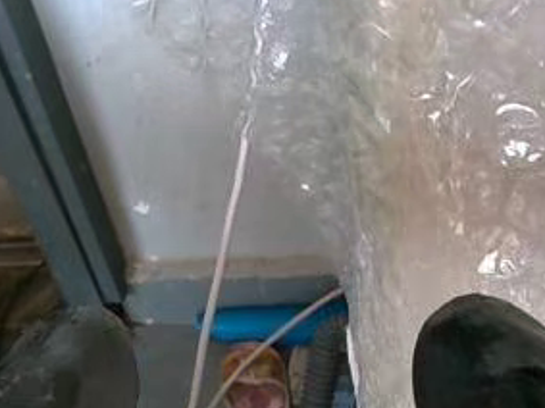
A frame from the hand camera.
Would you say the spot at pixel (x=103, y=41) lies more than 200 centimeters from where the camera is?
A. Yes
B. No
B
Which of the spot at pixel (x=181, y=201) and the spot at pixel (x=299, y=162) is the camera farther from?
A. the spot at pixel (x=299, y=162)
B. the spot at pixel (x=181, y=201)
B
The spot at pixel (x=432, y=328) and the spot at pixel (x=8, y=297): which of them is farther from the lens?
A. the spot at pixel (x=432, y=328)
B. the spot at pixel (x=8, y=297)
B
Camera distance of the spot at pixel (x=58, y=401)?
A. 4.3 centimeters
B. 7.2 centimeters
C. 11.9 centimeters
B
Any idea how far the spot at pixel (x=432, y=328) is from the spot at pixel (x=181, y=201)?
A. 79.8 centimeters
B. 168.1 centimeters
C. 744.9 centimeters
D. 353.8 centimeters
A
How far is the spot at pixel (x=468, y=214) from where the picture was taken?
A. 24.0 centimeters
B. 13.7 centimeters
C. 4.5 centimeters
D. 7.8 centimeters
B
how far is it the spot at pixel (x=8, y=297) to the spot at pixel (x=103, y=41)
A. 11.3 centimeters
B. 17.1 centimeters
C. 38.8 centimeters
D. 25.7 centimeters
C
